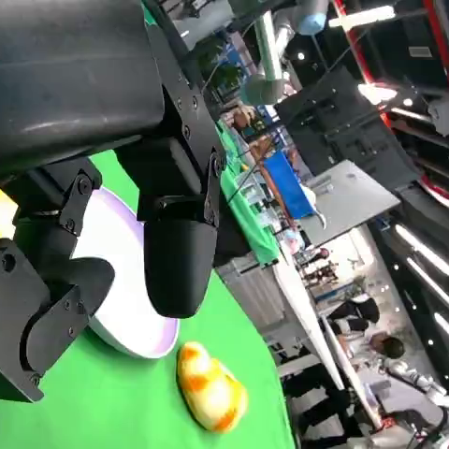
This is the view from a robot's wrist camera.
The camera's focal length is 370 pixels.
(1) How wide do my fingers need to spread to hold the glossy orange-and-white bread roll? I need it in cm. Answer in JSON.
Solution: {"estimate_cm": 9.4}
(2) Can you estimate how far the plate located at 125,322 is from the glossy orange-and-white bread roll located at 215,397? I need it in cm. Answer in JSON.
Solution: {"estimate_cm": 13.7}
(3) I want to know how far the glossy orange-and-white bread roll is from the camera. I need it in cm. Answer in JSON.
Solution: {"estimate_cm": 40.1}
